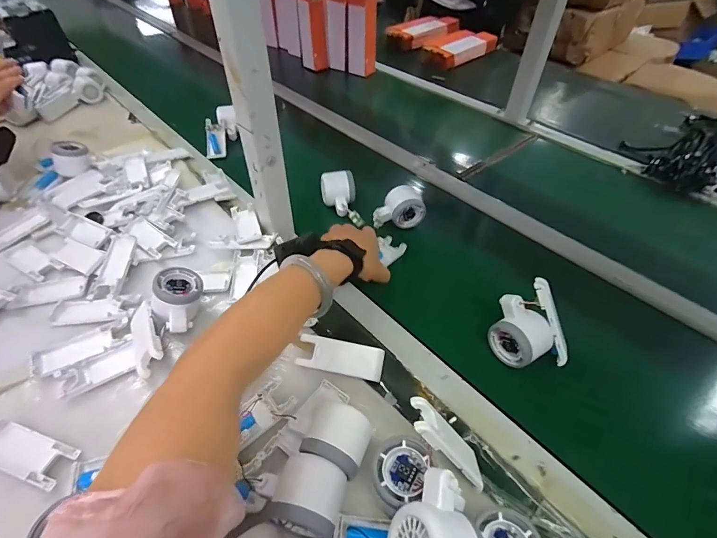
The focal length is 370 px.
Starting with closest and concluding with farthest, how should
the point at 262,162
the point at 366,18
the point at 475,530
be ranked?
the point at 475,530 → the point at 262,162 → the point at 366,18

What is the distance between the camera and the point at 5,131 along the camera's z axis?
63.8 cm

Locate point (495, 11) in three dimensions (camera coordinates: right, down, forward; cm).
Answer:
(55.4, -104.0, 151.4)

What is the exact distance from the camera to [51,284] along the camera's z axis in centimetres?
52.1

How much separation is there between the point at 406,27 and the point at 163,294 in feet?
4.058

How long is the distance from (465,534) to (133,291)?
1.645ft

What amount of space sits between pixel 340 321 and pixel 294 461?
183 mm

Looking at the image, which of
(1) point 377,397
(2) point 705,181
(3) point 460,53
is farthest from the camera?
(3) point 460,53

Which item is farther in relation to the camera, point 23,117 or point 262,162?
point 23,117

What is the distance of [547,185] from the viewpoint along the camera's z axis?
2.542ft

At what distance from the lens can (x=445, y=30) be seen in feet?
4.234

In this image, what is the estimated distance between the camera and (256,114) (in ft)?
1.492

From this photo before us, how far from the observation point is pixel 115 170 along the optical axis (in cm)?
69.7

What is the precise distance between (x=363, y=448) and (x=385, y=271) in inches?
9.73

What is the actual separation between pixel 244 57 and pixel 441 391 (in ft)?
1.449

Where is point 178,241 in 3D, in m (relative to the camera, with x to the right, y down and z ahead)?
(-0.288, -0.043, 0.587)

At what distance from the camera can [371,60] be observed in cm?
110.4

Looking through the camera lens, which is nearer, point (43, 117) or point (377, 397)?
point (377, 397)

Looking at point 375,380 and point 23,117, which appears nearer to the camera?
point 375,380

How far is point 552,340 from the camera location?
1.475ft

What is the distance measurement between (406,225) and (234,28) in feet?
1.231

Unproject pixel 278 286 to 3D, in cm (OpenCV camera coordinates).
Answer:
(-7.4, 1.6, 33.9)

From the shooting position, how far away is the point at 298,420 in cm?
37.7
